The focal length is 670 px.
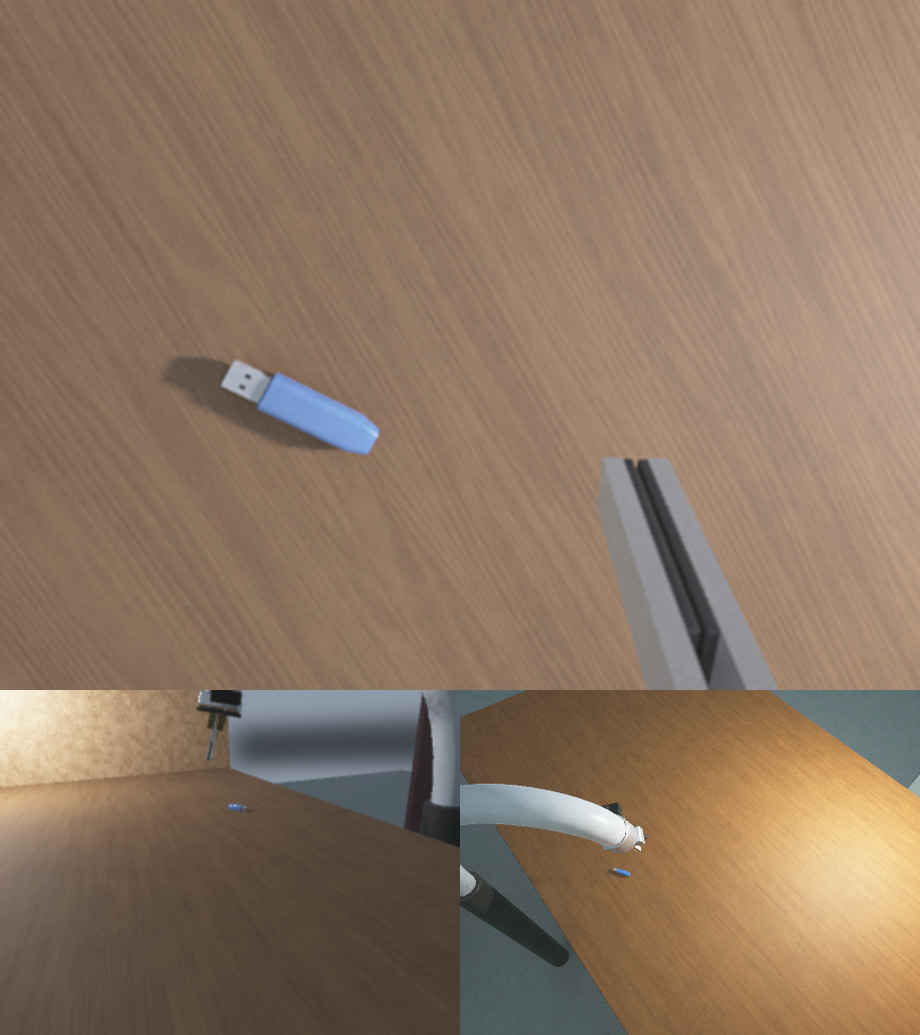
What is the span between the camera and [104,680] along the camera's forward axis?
205 millimetres

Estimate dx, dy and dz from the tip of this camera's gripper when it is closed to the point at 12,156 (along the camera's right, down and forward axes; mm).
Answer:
(-155, -77, 75)

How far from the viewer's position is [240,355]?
205mm

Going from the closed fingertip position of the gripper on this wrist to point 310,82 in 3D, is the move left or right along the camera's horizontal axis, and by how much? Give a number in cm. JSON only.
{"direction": "left", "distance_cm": 7.4}

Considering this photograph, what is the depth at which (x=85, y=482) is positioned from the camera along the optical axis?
19.9 centimetres

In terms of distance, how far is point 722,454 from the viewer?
239 mm

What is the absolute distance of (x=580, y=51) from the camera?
216 mm

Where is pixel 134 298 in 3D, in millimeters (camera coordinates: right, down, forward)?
(-96, -14, 197)

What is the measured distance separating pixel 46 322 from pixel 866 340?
0.27 meters

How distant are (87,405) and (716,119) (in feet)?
0.72

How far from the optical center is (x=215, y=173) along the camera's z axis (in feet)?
0.65

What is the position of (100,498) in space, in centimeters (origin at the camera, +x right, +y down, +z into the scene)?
(-10.8, 4.6, 20.1)

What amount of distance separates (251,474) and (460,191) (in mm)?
110

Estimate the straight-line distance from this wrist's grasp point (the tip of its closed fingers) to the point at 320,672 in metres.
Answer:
0.15

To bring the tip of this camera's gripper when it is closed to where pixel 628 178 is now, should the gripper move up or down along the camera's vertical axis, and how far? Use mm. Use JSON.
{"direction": "up", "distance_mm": 79}

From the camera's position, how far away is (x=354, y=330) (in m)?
0.21

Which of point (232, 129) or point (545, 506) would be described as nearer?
point (232, 129)

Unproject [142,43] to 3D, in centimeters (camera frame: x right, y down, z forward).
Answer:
(-9.1, -8.7, 19.2)

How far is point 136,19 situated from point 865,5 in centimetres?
23.9

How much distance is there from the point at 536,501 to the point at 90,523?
0.457 ft

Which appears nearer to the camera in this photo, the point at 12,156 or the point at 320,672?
the point at 12,156

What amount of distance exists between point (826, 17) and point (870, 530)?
187 mm

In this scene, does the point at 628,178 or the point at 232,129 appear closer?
the point at 232,129

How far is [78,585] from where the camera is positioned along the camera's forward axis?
202 millimetres

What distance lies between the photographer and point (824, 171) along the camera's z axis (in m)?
0.24
